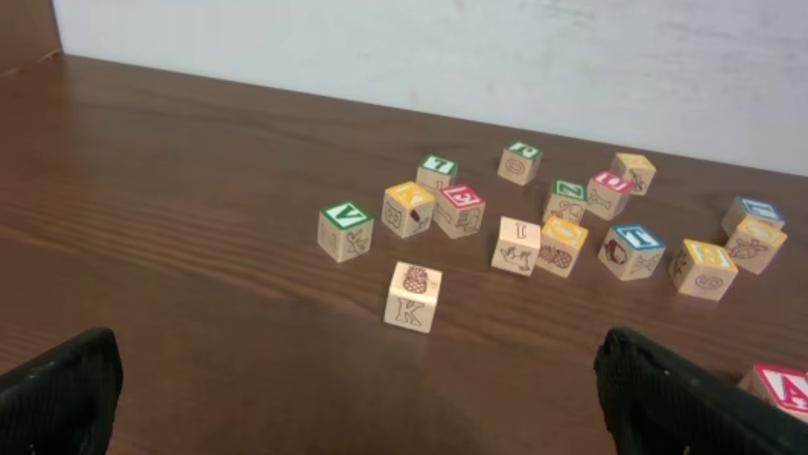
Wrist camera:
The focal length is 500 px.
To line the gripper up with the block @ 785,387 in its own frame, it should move 9.3in right and 5.8in down.
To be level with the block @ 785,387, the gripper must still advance 4.8in.
